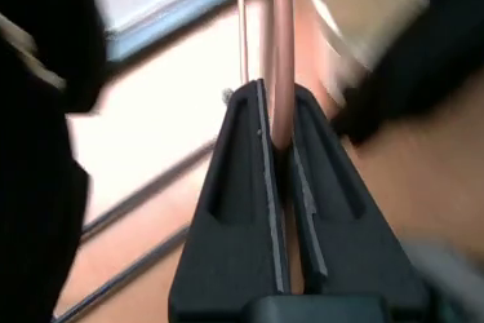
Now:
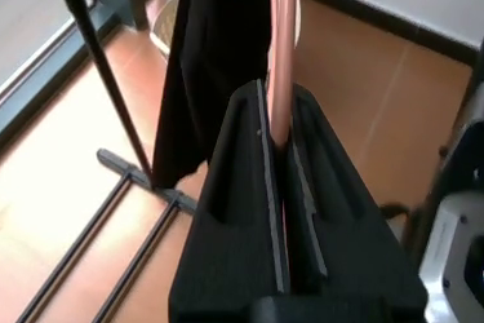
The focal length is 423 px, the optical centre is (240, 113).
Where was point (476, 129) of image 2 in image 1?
out of view
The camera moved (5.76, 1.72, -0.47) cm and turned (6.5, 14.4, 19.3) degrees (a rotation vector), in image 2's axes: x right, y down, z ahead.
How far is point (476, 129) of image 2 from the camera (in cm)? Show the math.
Same point in image 1: out of view, so can't triangulate
Depth ≈ 40.2 cm
